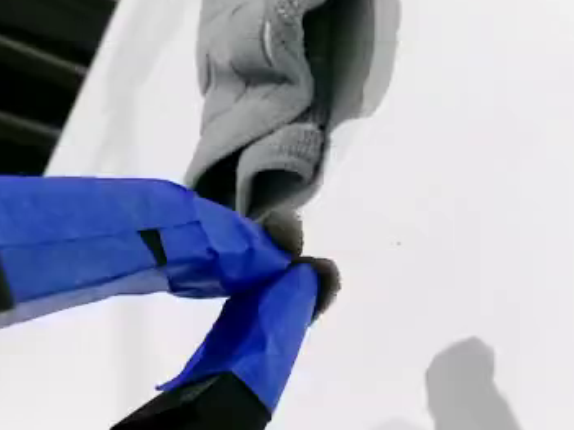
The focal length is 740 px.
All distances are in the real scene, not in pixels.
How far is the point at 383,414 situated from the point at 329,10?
0.152m

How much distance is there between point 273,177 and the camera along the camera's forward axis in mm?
254

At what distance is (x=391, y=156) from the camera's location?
0.660 feet

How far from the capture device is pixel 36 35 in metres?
2.220

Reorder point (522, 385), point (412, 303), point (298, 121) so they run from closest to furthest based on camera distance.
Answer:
1. point (522, 385)
2. point (412, 303)
3. point (298, 121)

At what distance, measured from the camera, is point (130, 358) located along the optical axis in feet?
1.166

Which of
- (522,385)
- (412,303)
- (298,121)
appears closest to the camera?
(522,385)

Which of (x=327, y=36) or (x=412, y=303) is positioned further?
(x=327, y=36)

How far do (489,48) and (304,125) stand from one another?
0.236 ft

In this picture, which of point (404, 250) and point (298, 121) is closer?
point (404, 250)

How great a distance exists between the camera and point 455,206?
170 mm

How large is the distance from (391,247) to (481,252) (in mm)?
35

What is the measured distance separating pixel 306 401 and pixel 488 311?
71mm

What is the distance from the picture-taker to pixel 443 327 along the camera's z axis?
161mm

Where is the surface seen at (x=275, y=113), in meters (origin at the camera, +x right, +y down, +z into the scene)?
(-0.004, -0.032, 0.232)

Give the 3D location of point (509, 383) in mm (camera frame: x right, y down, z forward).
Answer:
(42, 32, 139)

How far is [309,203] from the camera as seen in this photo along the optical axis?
237 millimetres

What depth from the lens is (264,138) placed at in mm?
234

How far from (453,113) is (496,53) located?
0.71 inches

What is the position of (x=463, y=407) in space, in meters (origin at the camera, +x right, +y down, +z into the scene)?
(0.036, 0.039, 0.148)

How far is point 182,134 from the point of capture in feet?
1.314
